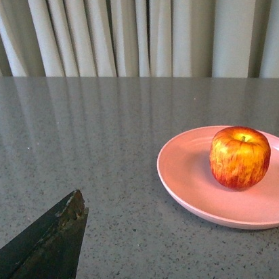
Estimate how far the apple @ x=239, y=158 sits to the left or right of the gripper tips. In inches, please. Answer: Right by 2.6 inches.
How far is it from the fingertips to the plate @ x=188, y=180, in inches? Answer: ~9.5 inches.
Report the distance the apple @ x=239, y=158 lies ahead of the fingertips along the gripper's heading. In inches, please. Answer: ~6.3 inches.
